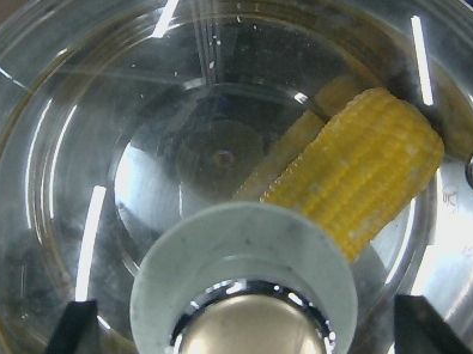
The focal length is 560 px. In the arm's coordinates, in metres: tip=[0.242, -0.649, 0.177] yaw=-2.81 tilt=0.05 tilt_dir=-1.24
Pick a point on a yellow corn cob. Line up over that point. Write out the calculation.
Yellow corn cob: at (375, 174)
Going straight down, the gripper lands at: (243, 315)
Offset right in the picture ≈ 0.062 m
Offset up in the picture ≈ 0.025 m
Picture right, in the arm's axes = (cos(yaw), sin(yaw)) = (cos(-2.81), sin(-2.81)) = (-0.946, -0.326)
Picture up, in the arm's axes = (-sin(yaw), cos(yaw)) = (0.326, -0.946)
Move = offset right × picture right + offset up × picture up = 0.062 × (-0.946, -0.326) + 0.025 × (0.326, -0.946) = (-0.051, -0.044) m
Goal = tip + move = (0.242, -0.649) + (-0.051, -0.044) = (0.191, -0.693) m
Length of the move = √((-0.051)² + (-0.044)²) = 0.067 m
Lined up already (within 0.02 m)? 0.067 ≥ 0.02, so no
